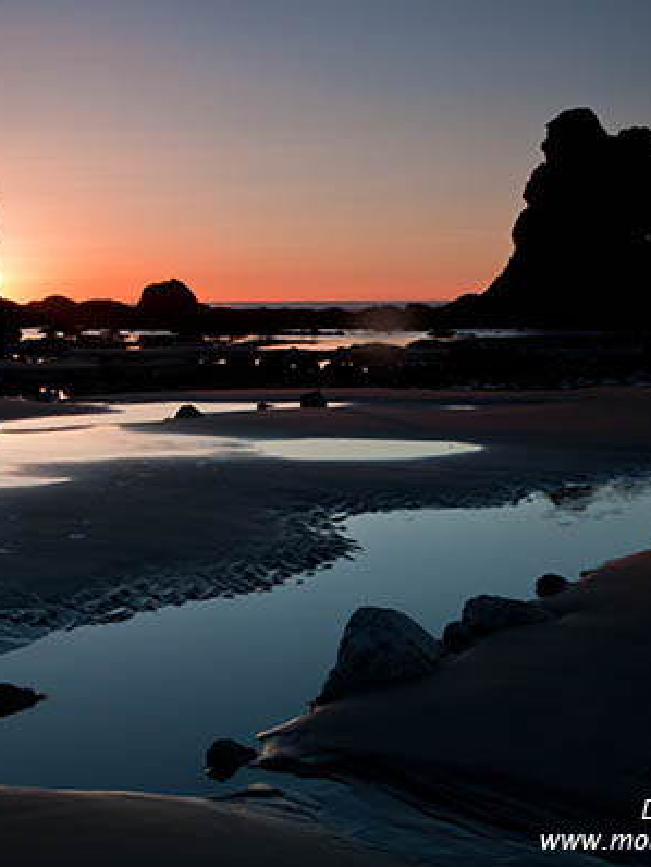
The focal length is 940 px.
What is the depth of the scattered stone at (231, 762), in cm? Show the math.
Edges: (204, 757), (257, 757)
Actual size ~ 26.7 cm
Apparent size = 257 - 204 = 53 px
Depth = focal length * actual size / apparent size = 940 * 26.7 / 53 = 473.5 cm
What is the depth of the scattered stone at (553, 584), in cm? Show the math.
Edges: (534, 591), (572, 582)
Actual size ~ 31.6 cm
Apparent size = sqrt((572 - 534)**2 + (591 - 582)**2) = 39 px
Depth = focal length * actual size / apparent size = 940 * 31.6 / 39 = 761.6 cm
